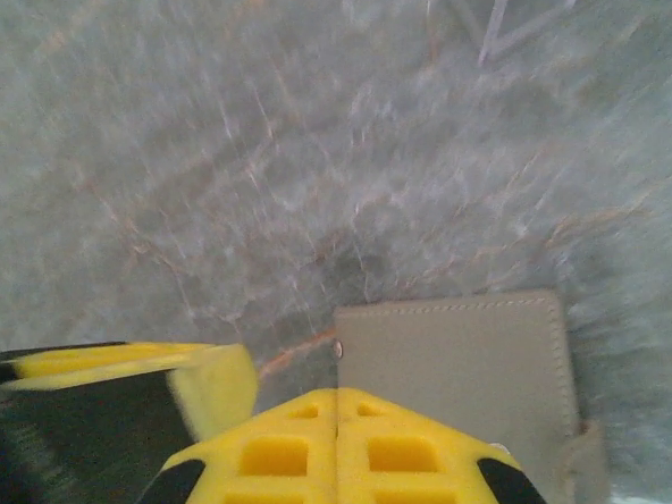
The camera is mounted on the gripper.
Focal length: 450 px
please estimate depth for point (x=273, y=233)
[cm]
20.4 cm
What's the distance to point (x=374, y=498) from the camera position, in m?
0.057 m
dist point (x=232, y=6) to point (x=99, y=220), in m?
0.142 m
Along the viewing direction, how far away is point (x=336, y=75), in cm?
19.1 cm
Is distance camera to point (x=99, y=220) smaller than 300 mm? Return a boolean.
true
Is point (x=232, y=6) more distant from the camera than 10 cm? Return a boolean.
true
